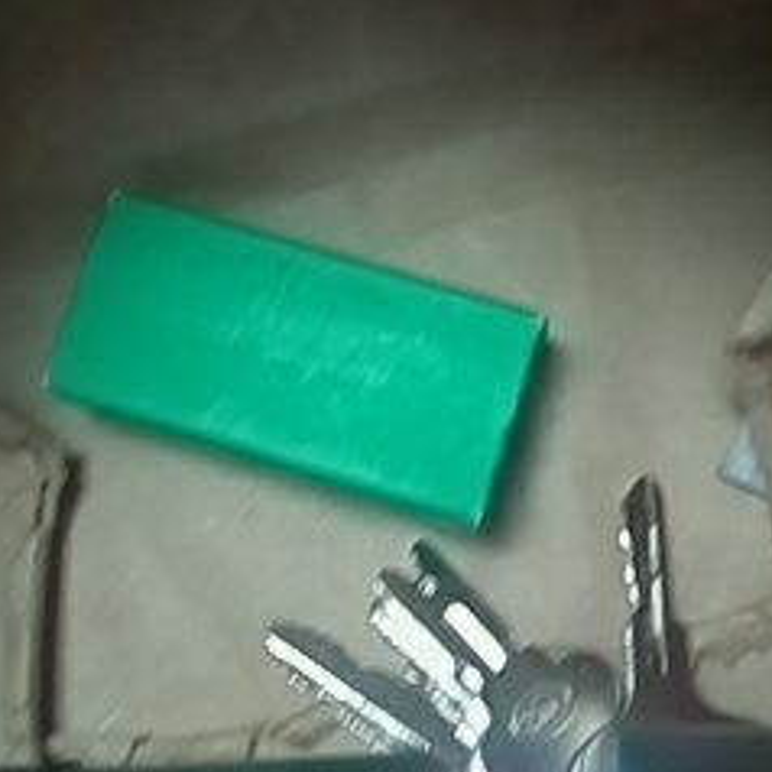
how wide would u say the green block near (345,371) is ~2.8 centimetres.
